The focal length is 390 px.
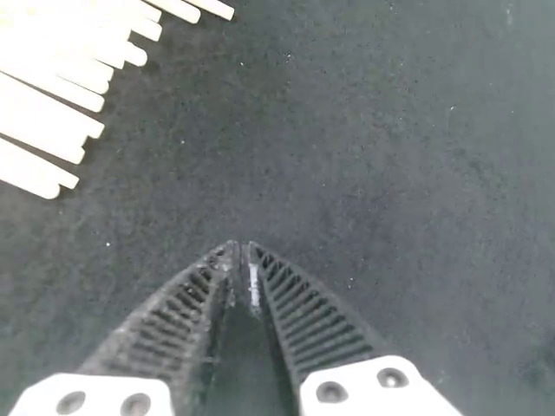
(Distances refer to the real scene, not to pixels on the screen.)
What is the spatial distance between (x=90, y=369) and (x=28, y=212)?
6.5cm

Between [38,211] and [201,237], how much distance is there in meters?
0.052

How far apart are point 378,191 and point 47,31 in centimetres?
14.0

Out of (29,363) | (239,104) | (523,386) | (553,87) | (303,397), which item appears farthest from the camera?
(553,87)

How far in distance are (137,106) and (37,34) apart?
0.038m

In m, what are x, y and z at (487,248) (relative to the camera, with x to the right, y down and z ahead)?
(0.106, 0.023, 0.196)

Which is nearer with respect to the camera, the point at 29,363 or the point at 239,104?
the point at 29,363

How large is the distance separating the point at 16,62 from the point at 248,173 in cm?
8.5

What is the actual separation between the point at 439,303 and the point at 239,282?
9.9 cm

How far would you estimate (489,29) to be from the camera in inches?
8.85

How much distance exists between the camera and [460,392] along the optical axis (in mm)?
176

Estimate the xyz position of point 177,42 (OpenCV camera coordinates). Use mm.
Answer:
(-37, -61, 151)

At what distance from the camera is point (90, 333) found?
124 mm

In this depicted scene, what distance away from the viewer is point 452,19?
214mm

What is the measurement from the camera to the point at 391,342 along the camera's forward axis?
16.7 centimetres

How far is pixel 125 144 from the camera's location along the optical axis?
138 millimetres

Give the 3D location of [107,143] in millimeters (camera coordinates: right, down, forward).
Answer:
(-57, -20, 136)

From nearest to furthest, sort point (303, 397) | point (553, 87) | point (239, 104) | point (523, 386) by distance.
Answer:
point (303, 397)
point (239, 104)
point (523, 386)
point (553, 87)

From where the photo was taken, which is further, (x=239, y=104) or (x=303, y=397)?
(x=239, y=104)

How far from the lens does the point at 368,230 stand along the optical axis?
17.1cm

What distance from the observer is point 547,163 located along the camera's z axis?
225 mm

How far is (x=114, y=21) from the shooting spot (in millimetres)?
141

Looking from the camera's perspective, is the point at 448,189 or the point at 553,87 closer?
the point at 448,189
